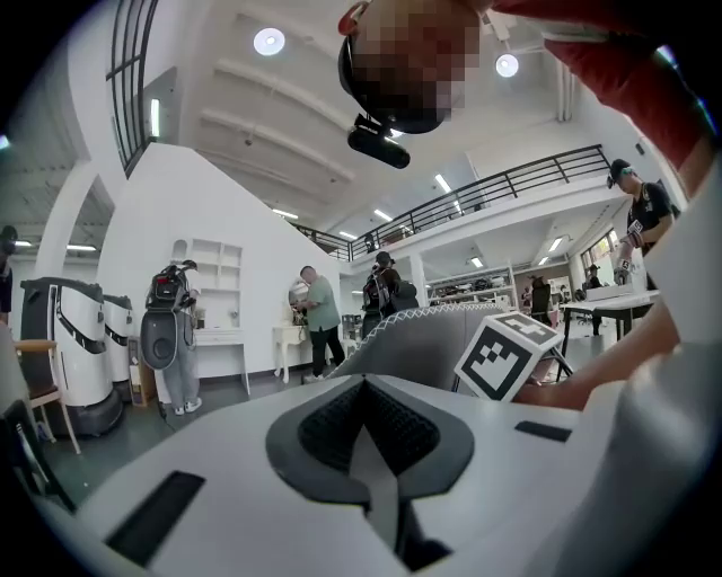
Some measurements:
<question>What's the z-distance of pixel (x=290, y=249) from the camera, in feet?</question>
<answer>8.9</answer>
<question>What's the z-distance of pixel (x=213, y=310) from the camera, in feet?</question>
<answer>5.7</answer>
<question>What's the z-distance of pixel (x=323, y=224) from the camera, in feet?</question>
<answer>22.7</answer>
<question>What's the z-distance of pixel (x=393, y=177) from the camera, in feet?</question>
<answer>15.0</answer>
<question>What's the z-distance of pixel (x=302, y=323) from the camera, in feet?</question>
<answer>7.6</answer>
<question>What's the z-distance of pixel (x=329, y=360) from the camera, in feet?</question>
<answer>9.4</answer>
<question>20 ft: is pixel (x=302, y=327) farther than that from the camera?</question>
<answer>no</answer>
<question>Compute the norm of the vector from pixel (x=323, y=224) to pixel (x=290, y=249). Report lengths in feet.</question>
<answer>15.5</answer>
